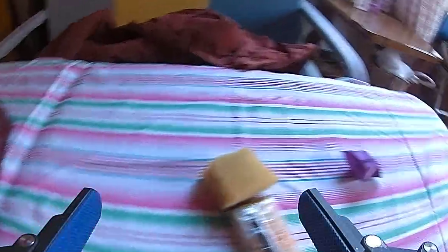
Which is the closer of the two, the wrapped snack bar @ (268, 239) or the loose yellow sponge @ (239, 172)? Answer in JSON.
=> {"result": "wrapped snack bar"}
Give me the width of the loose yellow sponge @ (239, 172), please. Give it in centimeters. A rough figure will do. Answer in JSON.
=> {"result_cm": 7}
